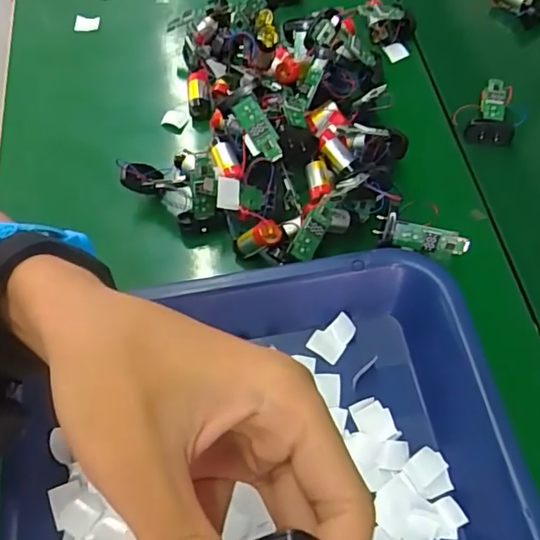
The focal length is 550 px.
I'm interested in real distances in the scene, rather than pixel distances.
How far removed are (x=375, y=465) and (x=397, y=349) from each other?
0.068 m

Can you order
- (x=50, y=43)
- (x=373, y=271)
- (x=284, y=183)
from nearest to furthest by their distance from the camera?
(x=373, y=271)
(x=284, y=183)
(x=50, y=43)

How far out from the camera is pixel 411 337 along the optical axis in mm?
326

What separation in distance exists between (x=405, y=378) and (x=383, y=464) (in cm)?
5.1

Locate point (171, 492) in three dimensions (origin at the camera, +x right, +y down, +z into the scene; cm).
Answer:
(-2.6, 5.9, 14.3)

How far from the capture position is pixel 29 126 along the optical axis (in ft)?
1.421

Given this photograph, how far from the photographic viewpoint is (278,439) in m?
0.164

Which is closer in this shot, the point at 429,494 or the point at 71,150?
the point at 429,494

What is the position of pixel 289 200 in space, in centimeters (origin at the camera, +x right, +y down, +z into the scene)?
(1.3, -4.8, 37.2)

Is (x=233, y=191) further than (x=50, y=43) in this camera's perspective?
No

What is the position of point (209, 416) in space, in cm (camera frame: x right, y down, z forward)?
(-1.8, 4.4, 16.5)

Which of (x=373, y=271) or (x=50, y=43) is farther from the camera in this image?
(x=50, y=43)

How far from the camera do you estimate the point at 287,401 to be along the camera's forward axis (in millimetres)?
163

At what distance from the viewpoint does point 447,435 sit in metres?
0.311

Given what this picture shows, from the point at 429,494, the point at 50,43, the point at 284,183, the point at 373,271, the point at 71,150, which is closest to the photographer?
the point at 429,494

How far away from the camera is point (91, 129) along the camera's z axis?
0.427 meters

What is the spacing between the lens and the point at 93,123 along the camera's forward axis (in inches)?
16.98

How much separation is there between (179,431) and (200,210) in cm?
21.9

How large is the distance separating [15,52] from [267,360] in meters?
0.423

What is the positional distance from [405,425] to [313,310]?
0.271ft

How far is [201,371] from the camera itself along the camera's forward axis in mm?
169

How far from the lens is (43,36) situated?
471 millimetres

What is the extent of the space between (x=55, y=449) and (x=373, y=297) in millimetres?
195
